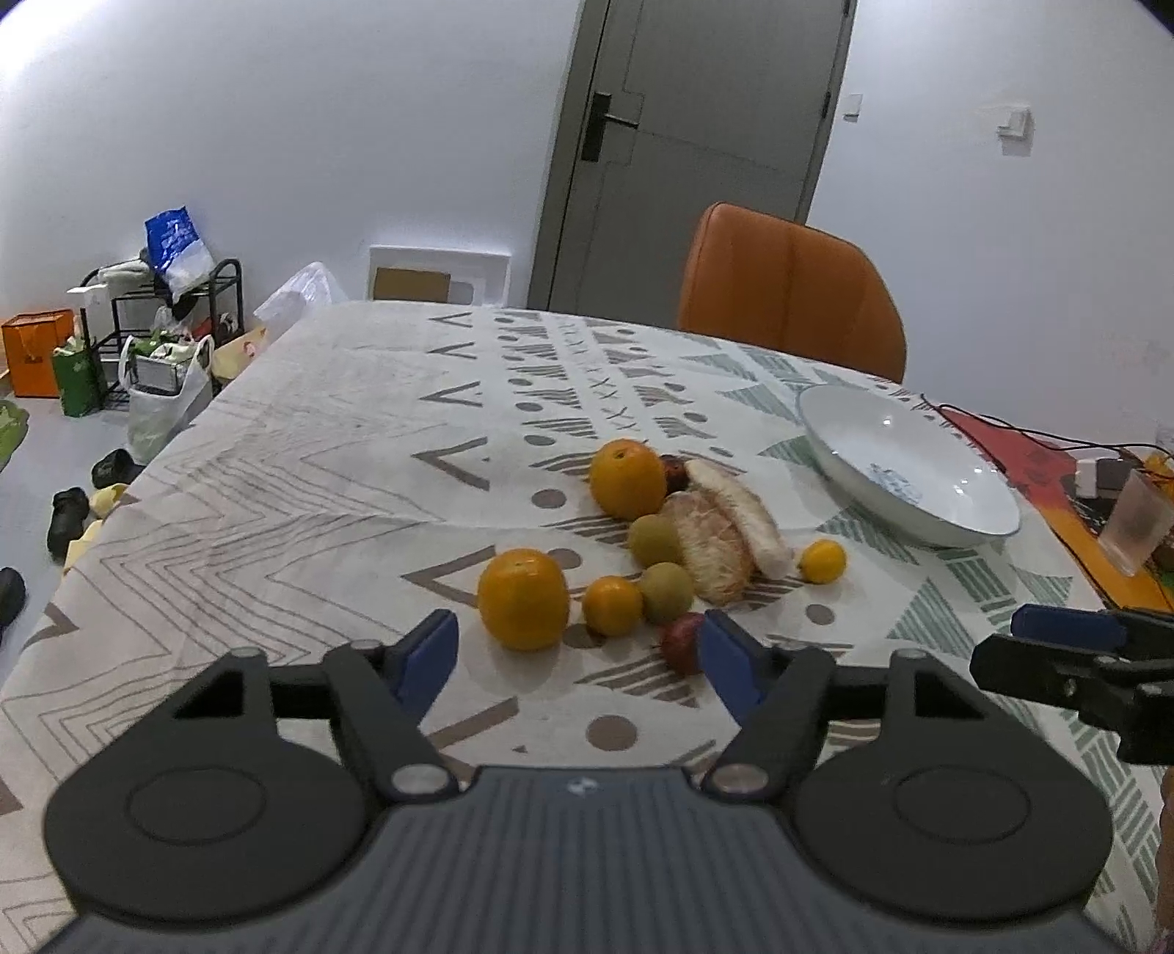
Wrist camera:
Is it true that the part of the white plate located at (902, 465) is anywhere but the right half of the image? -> No.
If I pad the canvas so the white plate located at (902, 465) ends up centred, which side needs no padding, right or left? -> Left.
